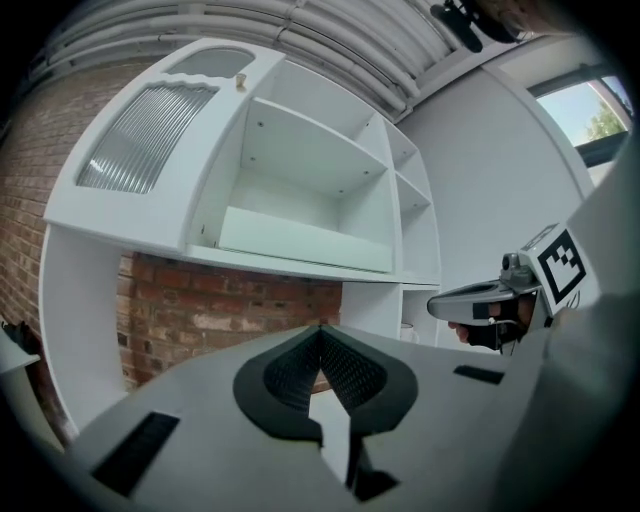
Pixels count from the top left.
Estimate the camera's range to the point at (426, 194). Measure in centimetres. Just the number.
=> 54.1
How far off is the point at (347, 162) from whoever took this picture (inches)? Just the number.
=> 15.1
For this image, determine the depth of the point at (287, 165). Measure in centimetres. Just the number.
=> 41.1
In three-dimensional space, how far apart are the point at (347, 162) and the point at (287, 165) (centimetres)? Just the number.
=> 17.7
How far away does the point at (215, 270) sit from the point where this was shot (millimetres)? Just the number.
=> 408
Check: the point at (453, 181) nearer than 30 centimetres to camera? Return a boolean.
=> False
